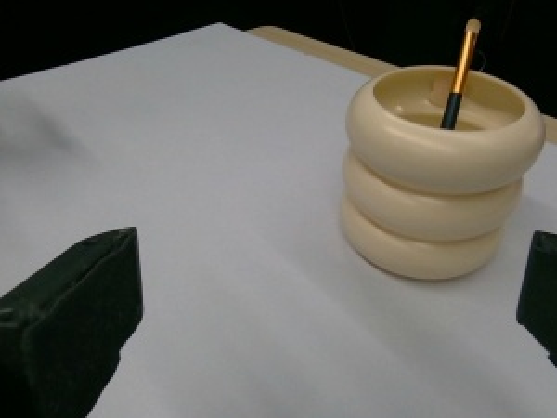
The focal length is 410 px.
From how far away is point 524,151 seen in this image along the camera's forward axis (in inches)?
7.50

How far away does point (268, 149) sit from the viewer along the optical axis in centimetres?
36.3

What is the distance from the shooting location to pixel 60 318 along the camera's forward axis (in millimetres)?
62

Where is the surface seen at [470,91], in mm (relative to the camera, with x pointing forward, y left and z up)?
(246, -119, 72)

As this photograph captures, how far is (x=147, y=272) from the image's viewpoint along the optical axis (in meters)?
0.261

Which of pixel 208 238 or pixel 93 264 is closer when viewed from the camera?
pixel 93 264

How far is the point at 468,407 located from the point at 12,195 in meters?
0.354

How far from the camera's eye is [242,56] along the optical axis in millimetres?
538

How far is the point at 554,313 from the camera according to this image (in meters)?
0.078

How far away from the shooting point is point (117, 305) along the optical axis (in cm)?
7.7

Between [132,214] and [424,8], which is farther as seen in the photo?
[424,8]

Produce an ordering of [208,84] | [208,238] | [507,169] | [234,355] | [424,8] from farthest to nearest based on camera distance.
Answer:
1. [424,8]
2. [208,84]
3. [208,238]
4. [234,355]
5. [507,169]

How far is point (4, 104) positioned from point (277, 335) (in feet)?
1.429

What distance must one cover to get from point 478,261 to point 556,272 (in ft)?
0.553

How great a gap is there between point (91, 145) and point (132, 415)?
10.63 inches

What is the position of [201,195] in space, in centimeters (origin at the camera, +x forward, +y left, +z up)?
(31.7, 6.0, 1.0)

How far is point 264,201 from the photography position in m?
0.308
